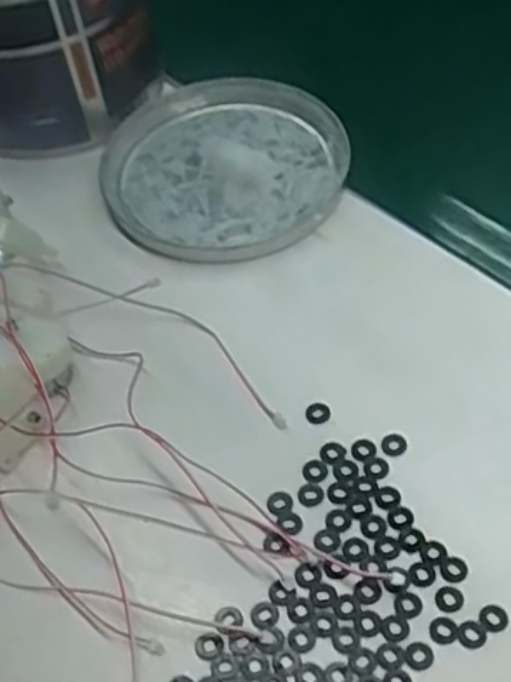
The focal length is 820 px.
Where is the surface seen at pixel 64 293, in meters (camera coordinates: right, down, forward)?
(-0.085, -0.020, 0.378)

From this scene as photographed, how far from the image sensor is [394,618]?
0.290 metres

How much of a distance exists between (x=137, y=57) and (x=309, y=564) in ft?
0.962

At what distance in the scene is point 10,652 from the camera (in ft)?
0.972

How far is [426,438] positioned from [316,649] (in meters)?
0.103

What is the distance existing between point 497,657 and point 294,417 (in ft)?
0.427

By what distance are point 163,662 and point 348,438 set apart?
0.392ft

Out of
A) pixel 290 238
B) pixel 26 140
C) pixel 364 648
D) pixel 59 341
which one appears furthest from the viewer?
pixel 26 140

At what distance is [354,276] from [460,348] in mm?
67

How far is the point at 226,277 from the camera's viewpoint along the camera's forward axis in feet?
1.347

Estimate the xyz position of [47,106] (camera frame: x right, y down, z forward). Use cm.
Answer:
(-10.5, -11.8, 44.6)

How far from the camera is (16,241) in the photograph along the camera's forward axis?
1.295 ft

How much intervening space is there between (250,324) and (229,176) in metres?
0.099

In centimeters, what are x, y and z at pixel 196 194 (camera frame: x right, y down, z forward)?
(-3.0, -7.5, 44.6)

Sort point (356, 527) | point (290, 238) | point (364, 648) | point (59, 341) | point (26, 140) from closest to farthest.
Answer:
point (364, 648) < point (356, 527) < point (59, 341) < point (290, 238) < point (26, 140)

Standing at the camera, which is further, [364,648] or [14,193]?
[14,193]

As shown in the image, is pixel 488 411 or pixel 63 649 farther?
pixel 488 411

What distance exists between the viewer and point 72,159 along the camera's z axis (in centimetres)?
47.5

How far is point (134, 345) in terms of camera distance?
377 millimetres

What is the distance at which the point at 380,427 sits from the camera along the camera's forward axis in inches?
13.52

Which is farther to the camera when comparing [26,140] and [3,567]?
[26,140]

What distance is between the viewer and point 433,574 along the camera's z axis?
0.985 ft

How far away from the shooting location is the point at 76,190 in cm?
45.9
